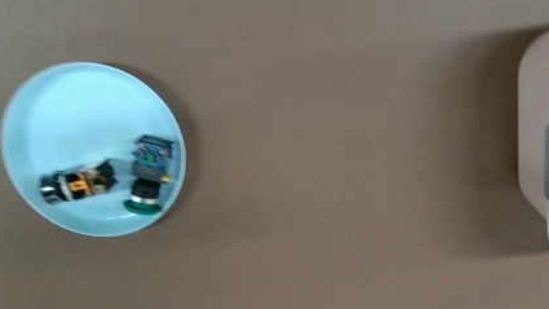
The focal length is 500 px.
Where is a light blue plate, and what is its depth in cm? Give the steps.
Pixel: (79, 113)
Edge pixels: (33, 208), (151, 90)
Span in pixels = sqrt((151 - 33)**2 + (208 - 90)**2) = 167 px
True span ~ 18.2 cm
Depth = focal length * true span / span in pixels = 500 * 18.2 / 167 = 54.5 cm
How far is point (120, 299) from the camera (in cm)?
58.0
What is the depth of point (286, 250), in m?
0.569
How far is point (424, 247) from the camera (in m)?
0.573
